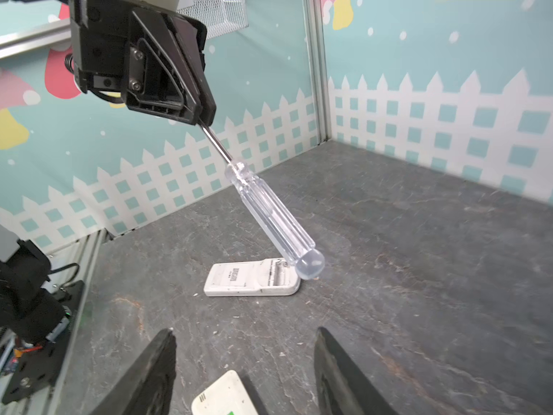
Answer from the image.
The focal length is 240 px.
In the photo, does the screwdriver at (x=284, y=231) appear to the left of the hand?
no

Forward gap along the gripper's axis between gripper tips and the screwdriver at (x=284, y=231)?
4.5 cm

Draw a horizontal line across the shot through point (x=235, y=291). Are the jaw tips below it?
yes

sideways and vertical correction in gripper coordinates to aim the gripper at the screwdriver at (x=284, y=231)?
right 2.2 cm, up 2.1 cm

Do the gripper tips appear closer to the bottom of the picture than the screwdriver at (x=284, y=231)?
yes

